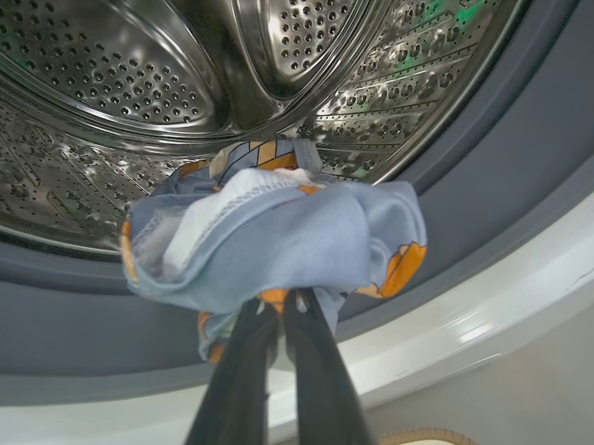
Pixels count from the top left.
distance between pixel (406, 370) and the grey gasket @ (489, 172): 149 millimetres
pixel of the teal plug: not in this picture
